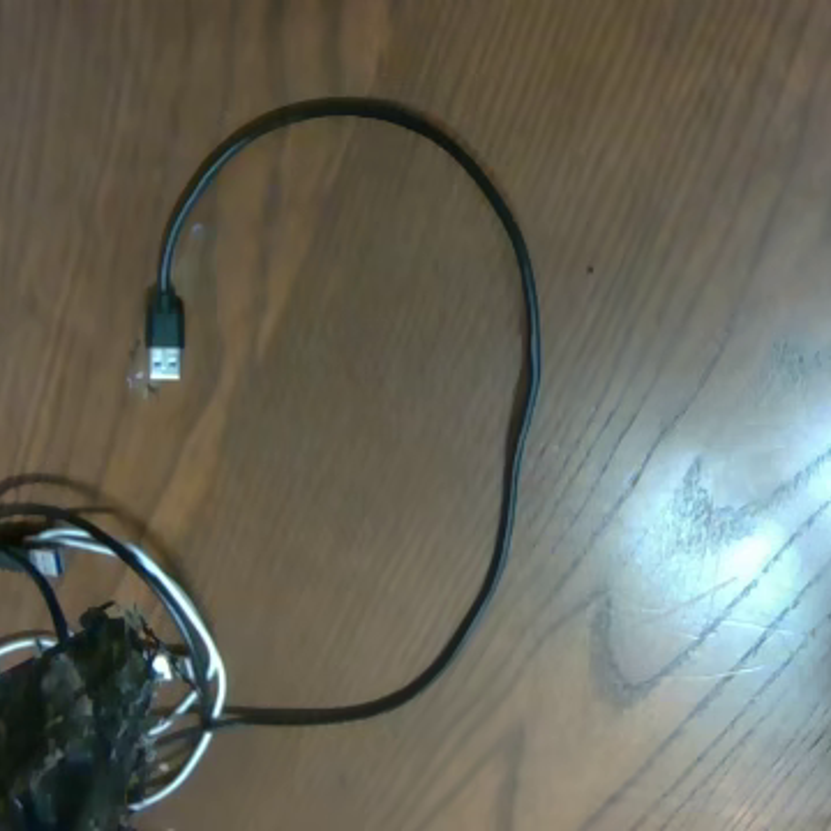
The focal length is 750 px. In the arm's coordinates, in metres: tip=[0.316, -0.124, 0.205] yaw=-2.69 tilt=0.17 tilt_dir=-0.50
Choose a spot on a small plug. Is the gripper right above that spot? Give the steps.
Small plug: pixel (167, 308)
Where the gripper would land: (563, 348)
Error right in the image ≈ -0.164 m
Error up in the image ≈ 0.014 m
Image right, in the arm's axes = (cos(yaw), sin(yaw)) = (cos(-2.69), sin(-2.69)) = (-0.900, -0.436)
Image up, in the arm's axes = (-sin(yaw), cos(yaw)) = (0.436, -0.900)
Move = error right × image right + error up × image up = -0.164 × (-0.900, -0.436) + 0.014 × (0.436, -0.900) = (0.154, 0.059) m
New position = tip + move = (0.316, -0.124) + (0.154, 0.059) = (0.470, -0.065) m
Distance to move = √(0.154² + 0.059²) = 0.165 m
Lined up (within 0.02 m)? 0.165 ≥ 0.02, so no
